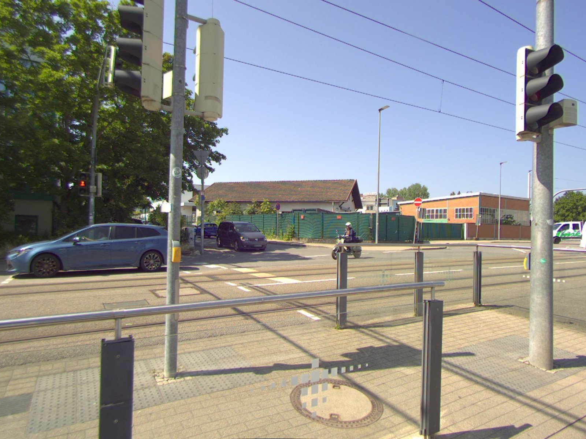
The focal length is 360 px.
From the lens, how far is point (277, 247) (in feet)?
68.7

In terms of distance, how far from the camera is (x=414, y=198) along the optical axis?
25207 millimetres

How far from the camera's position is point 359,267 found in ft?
36.9

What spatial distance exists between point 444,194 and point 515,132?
167 ft

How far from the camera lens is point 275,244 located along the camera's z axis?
23231mm

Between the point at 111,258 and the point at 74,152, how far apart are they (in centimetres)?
540

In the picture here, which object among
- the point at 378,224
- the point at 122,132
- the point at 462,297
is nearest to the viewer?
the point at 462,297

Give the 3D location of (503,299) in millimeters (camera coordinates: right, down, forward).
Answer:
(3889, 1421, 6898)

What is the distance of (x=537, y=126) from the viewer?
3.84 m

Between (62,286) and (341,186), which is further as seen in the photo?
(341,186)

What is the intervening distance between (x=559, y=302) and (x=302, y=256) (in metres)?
10.5

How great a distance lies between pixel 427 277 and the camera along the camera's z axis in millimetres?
9256

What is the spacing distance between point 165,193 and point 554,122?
3.87 m

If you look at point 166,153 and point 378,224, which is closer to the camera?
point 166,153

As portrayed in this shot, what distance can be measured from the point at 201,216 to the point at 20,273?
37683 mm

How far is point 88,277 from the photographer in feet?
28.7

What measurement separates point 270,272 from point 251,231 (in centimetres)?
1071

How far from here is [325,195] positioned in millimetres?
43949

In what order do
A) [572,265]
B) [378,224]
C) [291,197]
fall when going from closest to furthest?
[572,265] < [378,224] < [291,197]

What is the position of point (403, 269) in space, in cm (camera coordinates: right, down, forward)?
(322, 141, 1078)

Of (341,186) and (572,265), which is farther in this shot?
(341,186)

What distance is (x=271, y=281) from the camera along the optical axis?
7986mm

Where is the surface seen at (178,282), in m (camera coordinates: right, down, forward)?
(-2.49, 1.32, 7.69)
